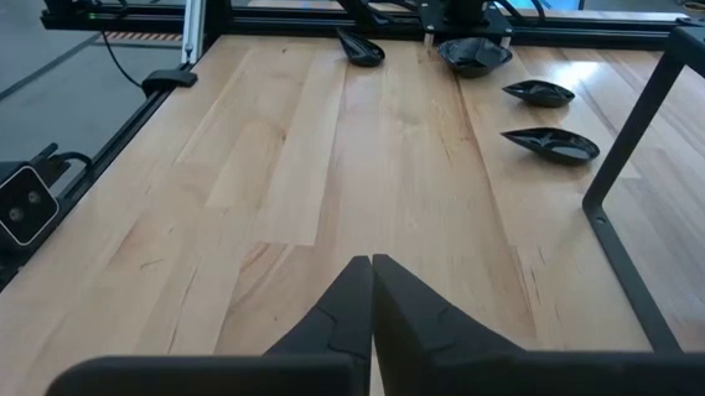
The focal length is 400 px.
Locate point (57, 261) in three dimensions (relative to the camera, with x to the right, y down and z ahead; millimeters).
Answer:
(-203, 44, 265)

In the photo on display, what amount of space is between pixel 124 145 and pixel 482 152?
0.34 m

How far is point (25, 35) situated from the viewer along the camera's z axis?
9.246 feet

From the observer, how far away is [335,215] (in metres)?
0.31

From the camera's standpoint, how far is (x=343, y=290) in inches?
3.18

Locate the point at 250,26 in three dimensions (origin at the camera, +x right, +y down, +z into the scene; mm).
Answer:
(-152, -256, 594)

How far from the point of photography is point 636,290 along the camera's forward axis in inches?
10.41

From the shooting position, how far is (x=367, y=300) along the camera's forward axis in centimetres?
7.7

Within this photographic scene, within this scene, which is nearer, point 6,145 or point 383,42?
point 383,42

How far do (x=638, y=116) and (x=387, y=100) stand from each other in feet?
0.79

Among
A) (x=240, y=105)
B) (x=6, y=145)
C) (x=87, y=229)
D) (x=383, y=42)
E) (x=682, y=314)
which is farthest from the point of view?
(x=6, y=145)

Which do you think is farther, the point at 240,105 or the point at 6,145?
the point at 6,145

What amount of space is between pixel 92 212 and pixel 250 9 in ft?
1.49

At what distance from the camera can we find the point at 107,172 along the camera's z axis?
0.34m

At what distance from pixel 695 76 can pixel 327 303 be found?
641 millimetres

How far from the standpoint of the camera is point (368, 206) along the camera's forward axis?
318mm

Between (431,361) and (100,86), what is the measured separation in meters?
2.70

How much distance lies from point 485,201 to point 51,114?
238.2 centimetres

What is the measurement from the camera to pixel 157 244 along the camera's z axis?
0.919ft

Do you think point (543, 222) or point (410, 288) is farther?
point (543, 222)

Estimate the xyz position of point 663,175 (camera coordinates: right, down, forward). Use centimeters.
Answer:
(27.2, -2.0, 36.1)

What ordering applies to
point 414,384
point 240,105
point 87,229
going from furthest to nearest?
point 240,105, point 87,229, point 414,384

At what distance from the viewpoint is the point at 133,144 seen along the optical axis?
37.5cm
